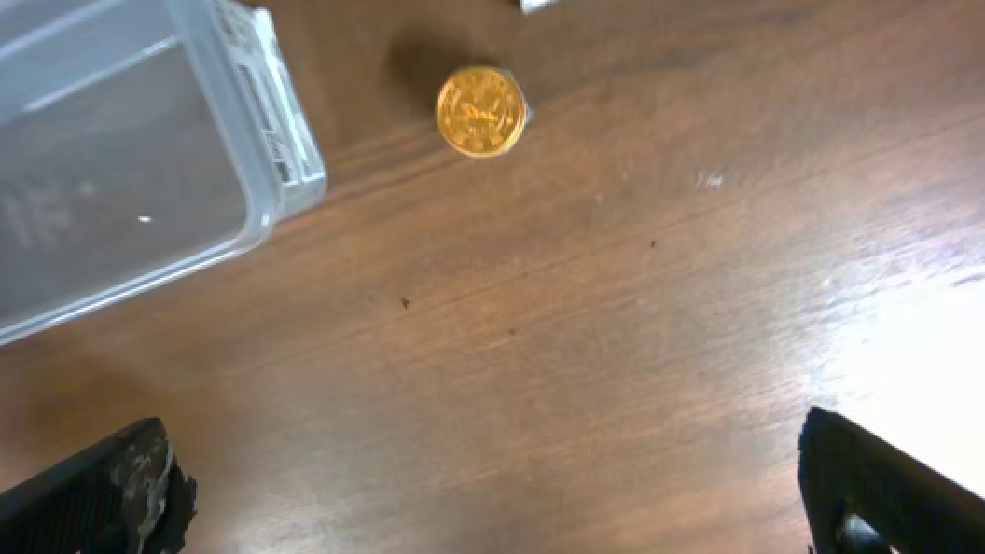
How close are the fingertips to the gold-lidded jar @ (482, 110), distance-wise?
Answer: about 7.6 inches
